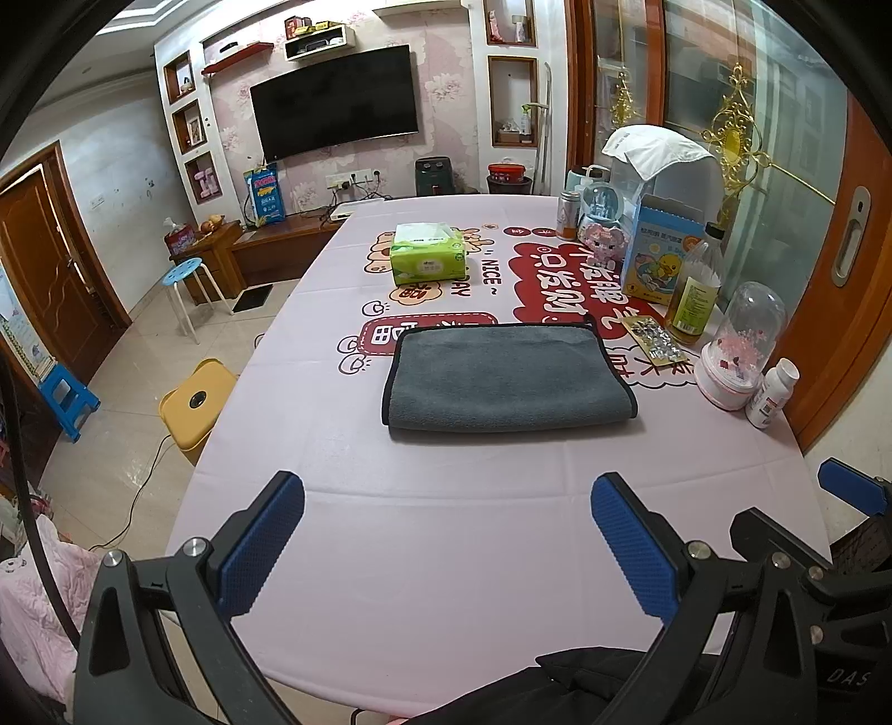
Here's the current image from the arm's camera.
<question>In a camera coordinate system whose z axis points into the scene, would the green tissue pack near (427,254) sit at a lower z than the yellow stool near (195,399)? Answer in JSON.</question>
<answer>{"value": "yes"}</answer>
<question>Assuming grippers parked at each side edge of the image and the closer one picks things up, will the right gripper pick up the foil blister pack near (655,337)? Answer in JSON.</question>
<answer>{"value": "yes"}</answer>
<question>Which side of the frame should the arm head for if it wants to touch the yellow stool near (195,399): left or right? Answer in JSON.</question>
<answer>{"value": "left"}</answer>
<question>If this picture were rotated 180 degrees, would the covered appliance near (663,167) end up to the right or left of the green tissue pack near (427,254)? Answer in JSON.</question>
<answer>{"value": "left"}</answer>
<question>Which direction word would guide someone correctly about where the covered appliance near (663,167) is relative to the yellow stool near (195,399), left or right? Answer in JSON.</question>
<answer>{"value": "right"}</answer>
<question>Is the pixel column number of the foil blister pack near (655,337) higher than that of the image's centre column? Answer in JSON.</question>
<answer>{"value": "yes"}</answer>
